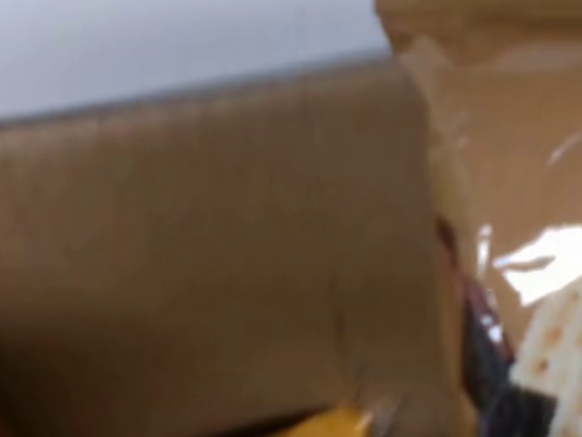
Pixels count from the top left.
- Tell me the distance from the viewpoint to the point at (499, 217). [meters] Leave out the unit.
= 0.108
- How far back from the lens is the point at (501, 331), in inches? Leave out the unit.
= 4.2
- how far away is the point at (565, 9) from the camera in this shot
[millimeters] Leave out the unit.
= 109
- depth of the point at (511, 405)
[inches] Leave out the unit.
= 4.2
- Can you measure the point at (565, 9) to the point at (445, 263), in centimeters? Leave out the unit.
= 2.9
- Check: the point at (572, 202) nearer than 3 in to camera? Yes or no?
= no
